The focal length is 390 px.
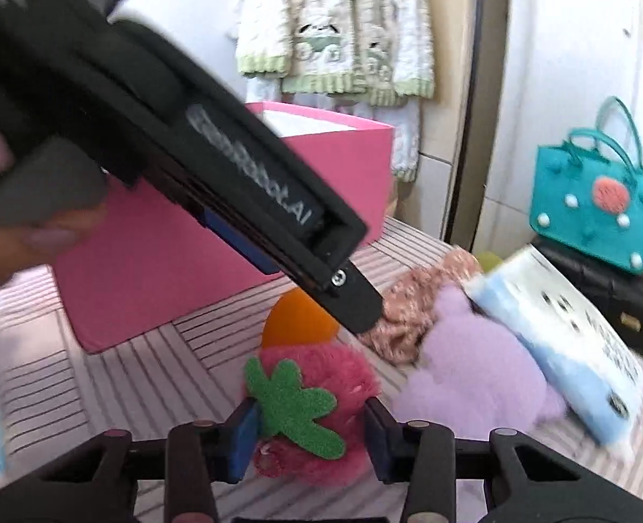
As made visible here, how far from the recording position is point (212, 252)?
259mm

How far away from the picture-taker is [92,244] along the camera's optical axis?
0.646 ft

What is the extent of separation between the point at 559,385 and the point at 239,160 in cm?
20.0

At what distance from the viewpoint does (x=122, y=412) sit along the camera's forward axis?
7.19 inches

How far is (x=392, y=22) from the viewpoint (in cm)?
100.2

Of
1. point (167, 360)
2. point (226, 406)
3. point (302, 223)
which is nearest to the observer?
point (302, 223)

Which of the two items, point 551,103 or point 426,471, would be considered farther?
point 551,103

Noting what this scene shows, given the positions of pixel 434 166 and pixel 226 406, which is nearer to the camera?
pixel 226 406

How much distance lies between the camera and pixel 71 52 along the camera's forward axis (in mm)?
69

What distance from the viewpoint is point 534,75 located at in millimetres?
824

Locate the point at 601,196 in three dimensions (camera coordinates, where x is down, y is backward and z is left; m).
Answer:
(-0.148, -0.639, -0.545)

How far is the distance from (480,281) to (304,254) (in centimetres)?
15.5

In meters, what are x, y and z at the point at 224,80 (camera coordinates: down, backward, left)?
(-0.734, -1.453, 0.375)

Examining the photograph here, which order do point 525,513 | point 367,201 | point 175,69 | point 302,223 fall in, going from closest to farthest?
1. point 525,513
2. point 175,69
3. point 302,223
4. point 367,201

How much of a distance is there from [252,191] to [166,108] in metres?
0.03

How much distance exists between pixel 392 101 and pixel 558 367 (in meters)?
1.06

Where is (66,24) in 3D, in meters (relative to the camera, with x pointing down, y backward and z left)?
(-0.060, -0.069, 0.059)

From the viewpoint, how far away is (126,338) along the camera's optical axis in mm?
235

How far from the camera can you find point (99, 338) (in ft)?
0.72

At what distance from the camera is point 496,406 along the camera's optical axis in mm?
168

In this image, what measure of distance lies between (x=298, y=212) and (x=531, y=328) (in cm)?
16.6

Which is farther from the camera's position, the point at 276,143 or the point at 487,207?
the point at 487,207

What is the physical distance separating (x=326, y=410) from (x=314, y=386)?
0.01m
